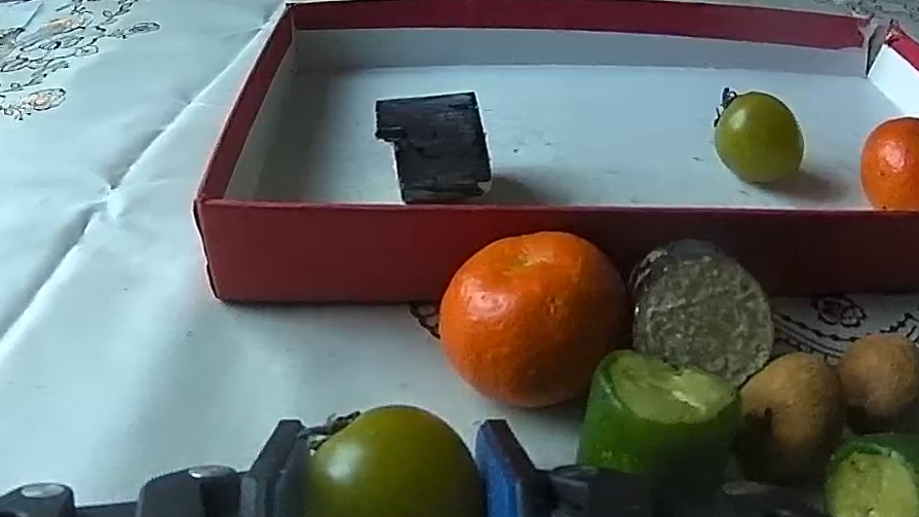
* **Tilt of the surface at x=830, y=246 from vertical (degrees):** 7
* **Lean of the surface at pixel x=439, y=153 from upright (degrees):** 19
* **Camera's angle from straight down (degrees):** 55
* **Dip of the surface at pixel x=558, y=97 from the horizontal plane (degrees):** 1
